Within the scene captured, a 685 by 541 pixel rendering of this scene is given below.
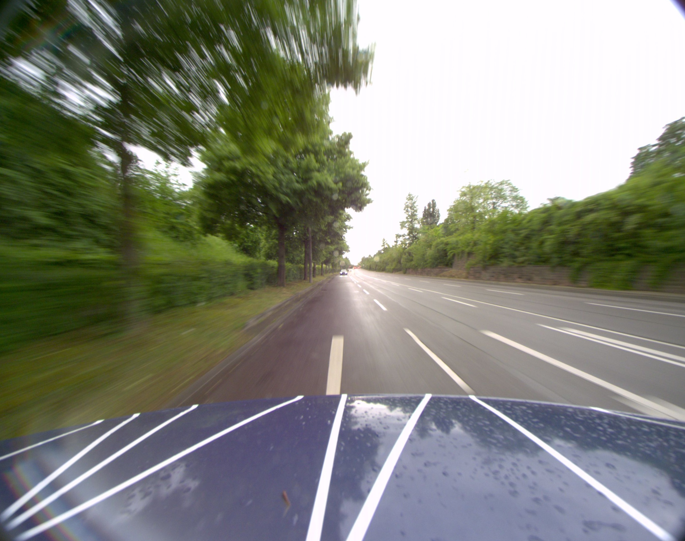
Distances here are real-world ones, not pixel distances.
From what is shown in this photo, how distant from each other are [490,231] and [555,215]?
603 cm

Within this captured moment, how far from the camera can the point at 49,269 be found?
21.4ft

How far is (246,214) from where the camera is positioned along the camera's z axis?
1384 cm

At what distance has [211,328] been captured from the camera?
18.2ft

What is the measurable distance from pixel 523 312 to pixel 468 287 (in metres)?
10.7

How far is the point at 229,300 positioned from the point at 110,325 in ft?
15.6

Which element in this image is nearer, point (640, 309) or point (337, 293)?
point (640, 309)

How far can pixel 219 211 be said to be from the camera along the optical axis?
11449 mm

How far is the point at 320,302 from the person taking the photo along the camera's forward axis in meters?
12.6

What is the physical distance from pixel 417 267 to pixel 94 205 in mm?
38657

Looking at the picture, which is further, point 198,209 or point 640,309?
point 198,209

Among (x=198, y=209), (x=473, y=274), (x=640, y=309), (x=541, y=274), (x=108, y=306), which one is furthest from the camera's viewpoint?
(x=473, y=274)

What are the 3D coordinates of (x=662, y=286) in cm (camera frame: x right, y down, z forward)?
(1290, 66, 989)

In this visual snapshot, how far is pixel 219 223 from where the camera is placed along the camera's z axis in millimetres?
12035

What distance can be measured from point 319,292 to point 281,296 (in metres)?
6.39

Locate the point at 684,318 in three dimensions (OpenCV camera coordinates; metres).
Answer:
(9.77, 1.37, 7.01)

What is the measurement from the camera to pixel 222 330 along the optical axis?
5608mm

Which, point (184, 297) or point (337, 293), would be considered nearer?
point (184, 297)

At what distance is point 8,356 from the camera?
117 inches

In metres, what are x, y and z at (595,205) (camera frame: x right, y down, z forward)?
(13.20, -3.41, 12.86)

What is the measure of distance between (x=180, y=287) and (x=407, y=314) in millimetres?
7049

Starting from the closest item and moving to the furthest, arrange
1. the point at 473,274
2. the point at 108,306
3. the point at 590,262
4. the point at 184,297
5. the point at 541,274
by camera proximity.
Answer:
the point at 108,306 < the point at 184,297 < the point at 590,262 < the point at 541,274 < the point at 473,274

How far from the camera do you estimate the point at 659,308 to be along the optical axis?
27.9ft
